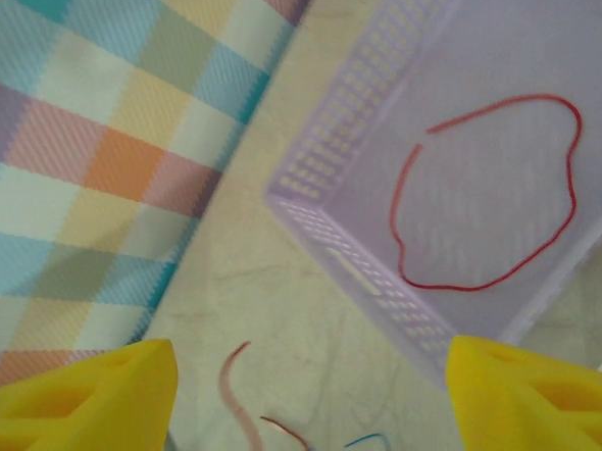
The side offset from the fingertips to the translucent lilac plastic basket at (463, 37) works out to 15 cm right.
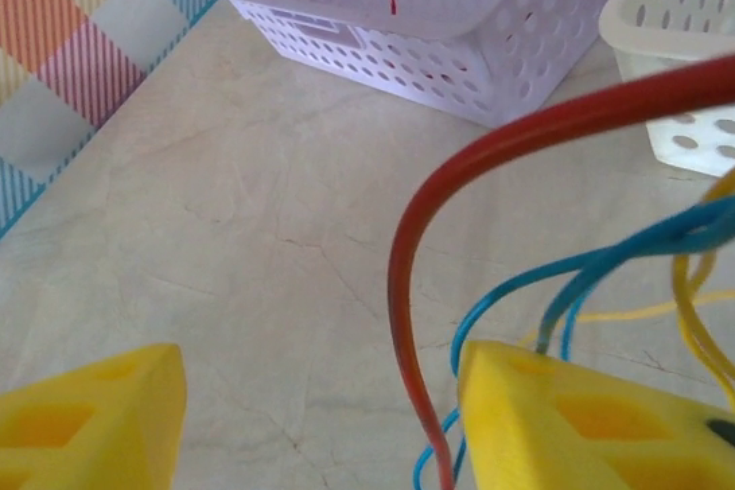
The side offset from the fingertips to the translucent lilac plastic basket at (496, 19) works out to 7 cm right.
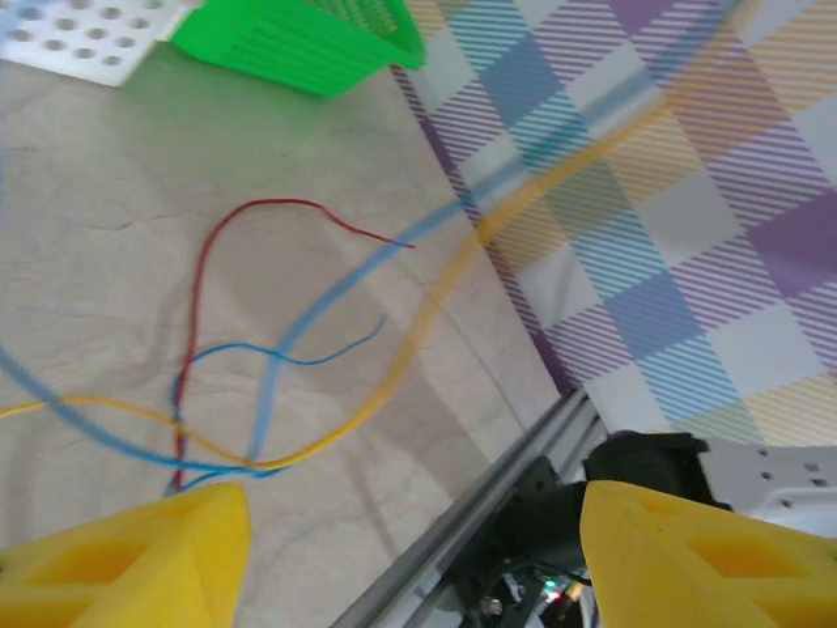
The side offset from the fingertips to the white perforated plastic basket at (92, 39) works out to 17 cm left.
